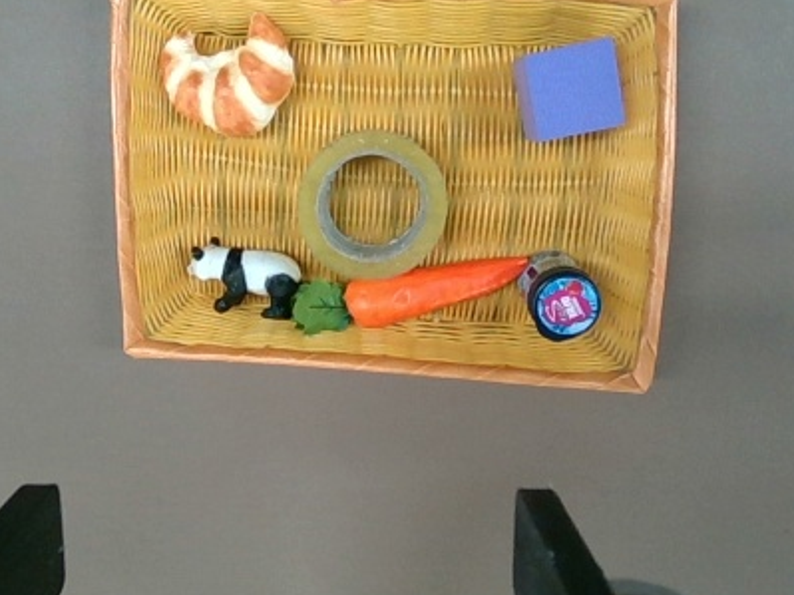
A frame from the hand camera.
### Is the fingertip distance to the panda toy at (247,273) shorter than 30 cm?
no

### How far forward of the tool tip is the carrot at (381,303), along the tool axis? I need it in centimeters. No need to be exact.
approx. 43 cm

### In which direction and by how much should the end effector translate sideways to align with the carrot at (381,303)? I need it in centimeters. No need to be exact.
4 cm to the right

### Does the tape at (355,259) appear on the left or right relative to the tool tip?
right

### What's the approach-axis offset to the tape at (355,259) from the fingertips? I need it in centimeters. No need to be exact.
approx. 42 cm

